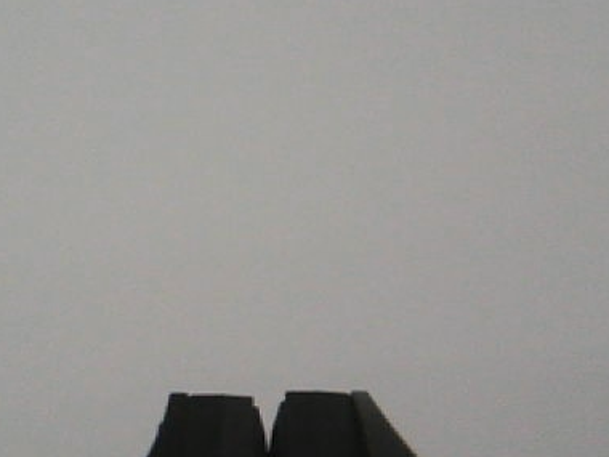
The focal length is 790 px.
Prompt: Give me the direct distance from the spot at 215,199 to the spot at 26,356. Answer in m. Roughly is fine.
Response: 0.20 metres

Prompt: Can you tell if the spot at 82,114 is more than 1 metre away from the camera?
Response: No

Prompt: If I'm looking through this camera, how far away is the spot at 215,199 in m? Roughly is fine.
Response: 0.64 metres

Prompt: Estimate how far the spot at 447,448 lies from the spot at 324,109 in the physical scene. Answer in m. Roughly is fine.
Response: 0.30 metres

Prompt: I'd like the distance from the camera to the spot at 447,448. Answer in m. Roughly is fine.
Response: 0.66 metres

